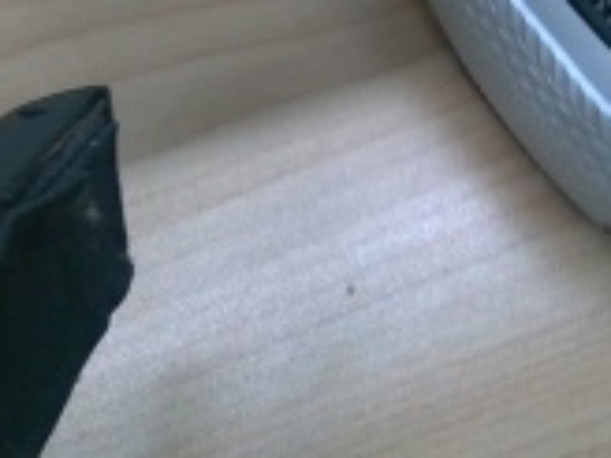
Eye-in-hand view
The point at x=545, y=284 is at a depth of 14.9 cm.
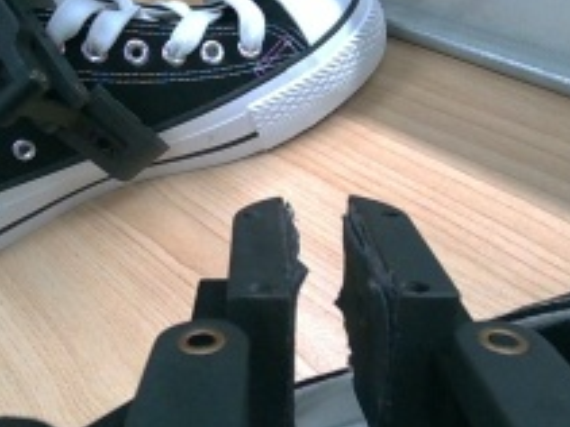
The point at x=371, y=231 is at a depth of 9.4 cm.
